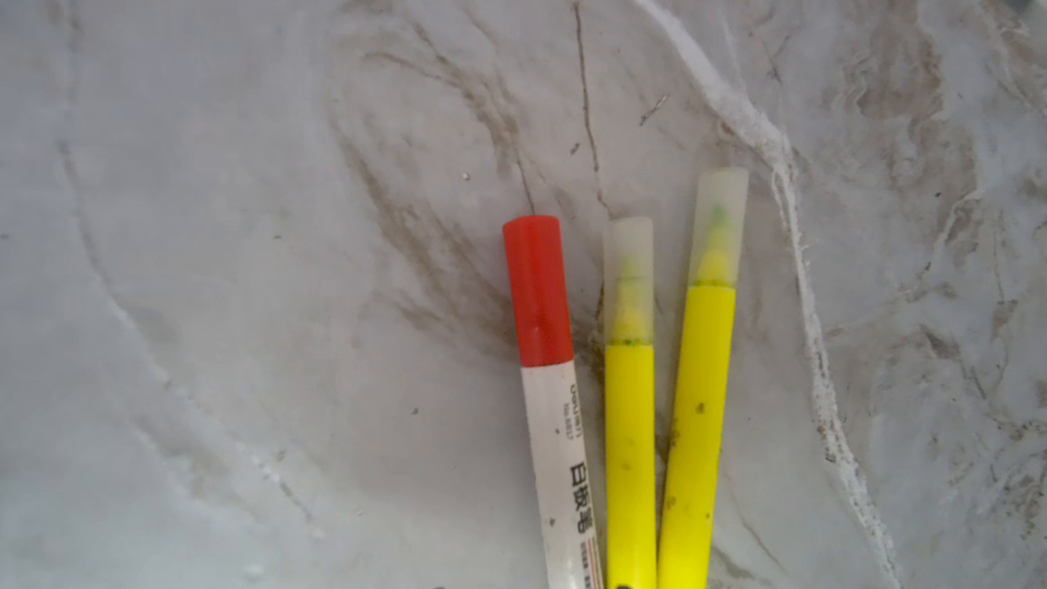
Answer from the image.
If every pixel's y is replaced by the image height minus y, which side of the red cap at (535, 258) does the yellow pen at (720, 193) land on, left or right?
=> Right.
Taking horizontal pixel position as a number rising toward the right, does the yellow pen at (720, 193) score lower than the red cap at (535, 258)?
=> No.
